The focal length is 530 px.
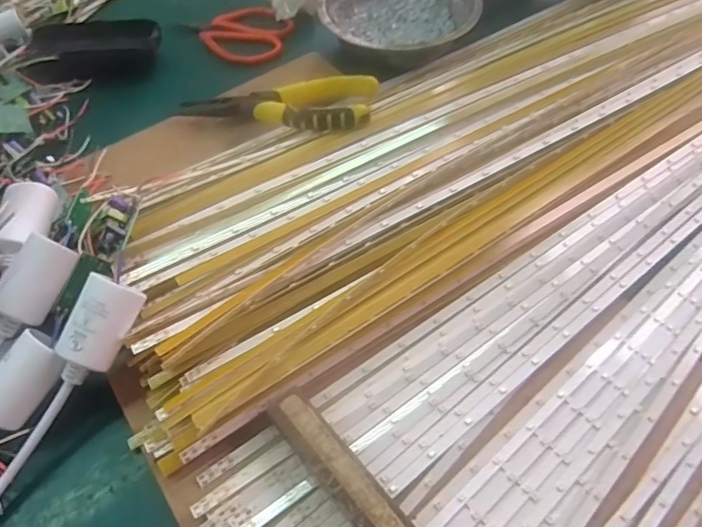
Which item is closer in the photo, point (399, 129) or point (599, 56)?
point (399, 129)

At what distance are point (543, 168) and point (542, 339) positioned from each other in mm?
111

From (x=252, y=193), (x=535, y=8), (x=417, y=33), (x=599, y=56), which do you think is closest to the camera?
(x=252, y=193)

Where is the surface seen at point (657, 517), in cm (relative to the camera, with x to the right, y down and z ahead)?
(13.7, 11.4, 25.3)

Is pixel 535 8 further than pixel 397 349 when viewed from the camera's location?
Yes

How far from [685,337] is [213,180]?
11.31 inches

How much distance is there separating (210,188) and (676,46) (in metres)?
0.347

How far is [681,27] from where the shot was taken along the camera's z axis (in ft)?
1.335

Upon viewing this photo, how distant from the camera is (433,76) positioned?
1.315 ft

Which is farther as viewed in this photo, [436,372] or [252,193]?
[252,193]

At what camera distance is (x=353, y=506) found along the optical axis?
0.768 ft

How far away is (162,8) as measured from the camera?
48.4 centimetres

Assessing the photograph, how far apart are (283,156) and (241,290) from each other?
111 mm

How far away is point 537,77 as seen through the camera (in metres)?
0.373

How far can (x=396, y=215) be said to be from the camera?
0.310m

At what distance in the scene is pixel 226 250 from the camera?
296mm

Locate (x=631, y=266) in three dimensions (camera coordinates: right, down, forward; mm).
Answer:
(161, 2, 320)

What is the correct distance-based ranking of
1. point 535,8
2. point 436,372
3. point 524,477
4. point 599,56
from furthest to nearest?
point 535,8 → point 599,56 → point 436,372 → point 524,477

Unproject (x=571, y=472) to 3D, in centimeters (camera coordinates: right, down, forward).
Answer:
(10.3, 9.9, 26.1)

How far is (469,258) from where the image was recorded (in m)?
0.309

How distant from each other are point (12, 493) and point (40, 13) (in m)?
0.408

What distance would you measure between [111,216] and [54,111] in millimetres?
154

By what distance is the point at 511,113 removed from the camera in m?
0.360
